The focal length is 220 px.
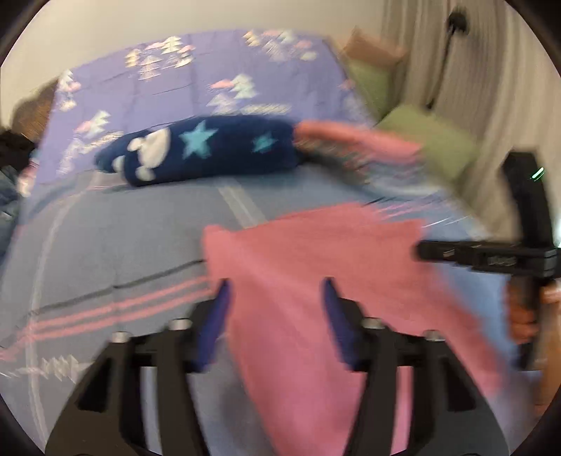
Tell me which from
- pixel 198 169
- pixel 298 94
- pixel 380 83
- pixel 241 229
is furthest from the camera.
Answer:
pixel 380 83

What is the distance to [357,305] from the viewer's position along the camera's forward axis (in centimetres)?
8.8

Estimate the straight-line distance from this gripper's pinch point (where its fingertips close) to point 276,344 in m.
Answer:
0.05

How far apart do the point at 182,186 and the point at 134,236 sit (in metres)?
0.11

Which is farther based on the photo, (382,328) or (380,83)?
(380,83)

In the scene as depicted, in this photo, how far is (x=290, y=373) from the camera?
123 millimetres

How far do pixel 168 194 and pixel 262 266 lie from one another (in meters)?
0.18

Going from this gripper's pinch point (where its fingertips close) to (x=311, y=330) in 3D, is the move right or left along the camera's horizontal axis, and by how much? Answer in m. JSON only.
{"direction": "right", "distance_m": 0.024}

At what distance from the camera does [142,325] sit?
0.14 m

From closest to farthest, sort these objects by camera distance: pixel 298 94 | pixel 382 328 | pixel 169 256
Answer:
1. pixel 382 328
2. pixel 169 256
3. pixel 298 94

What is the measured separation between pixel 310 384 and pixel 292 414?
0.03 meters

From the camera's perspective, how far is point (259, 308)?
0.523 feet

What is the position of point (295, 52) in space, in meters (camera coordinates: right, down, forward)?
(0.082, -0.887, 0.818)

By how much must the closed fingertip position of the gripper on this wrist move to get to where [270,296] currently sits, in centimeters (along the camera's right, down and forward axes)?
(-0.6, 2.0, 3.8)

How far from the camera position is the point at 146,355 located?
0.198 feet

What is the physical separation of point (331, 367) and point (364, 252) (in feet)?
0.39

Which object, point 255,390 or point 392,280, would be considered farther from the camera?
point 392,280

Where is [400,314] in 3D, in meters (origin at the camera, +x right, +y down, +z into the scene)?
(0.108, 0.077, 0.160)

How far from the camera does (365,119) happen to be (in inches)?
34.11

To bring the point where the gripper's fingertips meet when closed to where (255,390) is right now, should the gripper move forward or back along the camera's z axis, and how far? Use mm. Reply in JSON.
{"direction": "back", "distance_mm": 19}

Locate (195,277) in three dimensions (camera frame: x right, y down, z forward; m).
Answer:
(-0.073, 0.043, 0.177)

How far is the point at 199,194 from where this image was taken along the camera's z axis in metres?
0.27

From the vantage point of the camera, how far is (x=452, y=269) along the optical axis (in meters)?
0.21

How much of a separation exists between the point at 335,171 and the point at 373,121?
78.8 centimetres

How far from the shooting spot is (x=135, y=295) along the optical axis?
0.15 meters

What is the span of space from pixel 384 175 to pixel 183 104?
0.67m

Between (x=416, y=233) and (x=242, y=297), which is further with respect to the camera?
(x=416, y=233)
